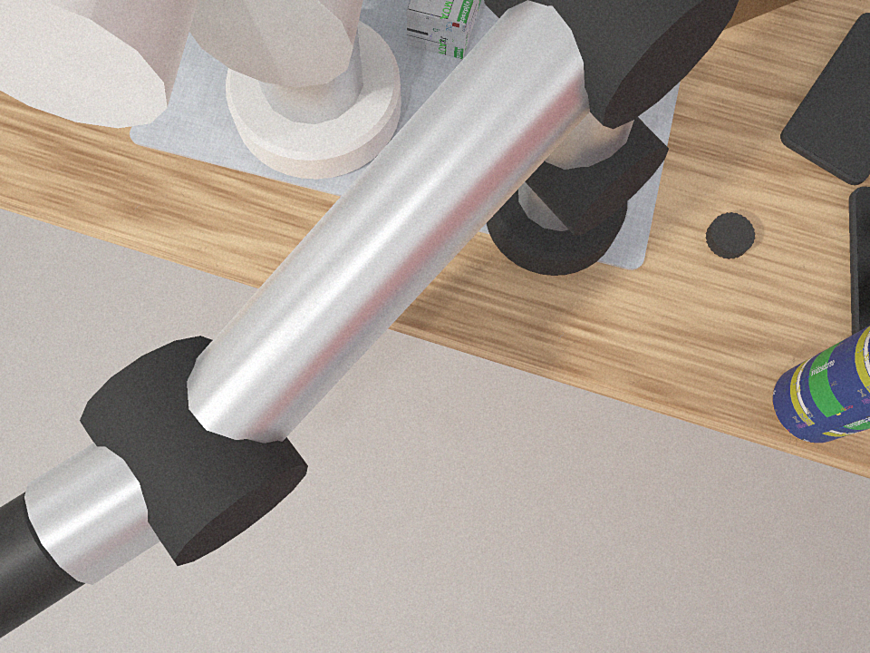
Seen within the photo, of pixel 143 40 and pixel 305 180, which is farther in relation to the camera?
pixel 305 180

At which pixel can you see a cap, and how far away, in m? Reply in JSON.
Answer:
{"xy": [729, 235], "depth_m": 0.555}

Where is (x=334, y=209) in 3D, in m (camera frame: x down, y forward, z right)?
(-0.051, 0.342, -0.044)

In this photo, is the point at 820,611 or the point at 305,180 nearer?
the point at 305,180

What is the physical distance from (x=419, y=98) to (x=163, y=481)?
36.5cm

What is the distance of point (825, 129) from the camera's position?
1.920 feet

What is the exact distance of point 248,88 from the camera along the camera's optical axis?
0.552 metres

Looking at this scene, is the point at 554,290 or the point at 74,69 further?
the point at 554,290

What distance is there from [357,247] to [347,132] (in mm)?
238

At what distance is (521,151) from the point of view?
1.067ft

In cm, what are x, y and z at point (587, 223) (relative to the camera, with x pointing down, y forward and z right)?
(-6.2, 47.2, 9.2)

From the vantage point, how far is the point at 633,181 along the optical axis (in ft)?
1.519

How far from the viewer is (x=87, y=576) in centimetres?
34.9

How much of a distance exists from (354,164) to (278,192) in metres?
0.060

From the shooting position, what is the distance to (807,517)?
1.296 metres

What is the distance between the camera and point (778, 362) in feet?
1.768

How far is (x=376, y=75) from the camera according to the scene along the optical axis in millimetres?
557

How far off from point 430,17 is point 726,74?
0.771 ft
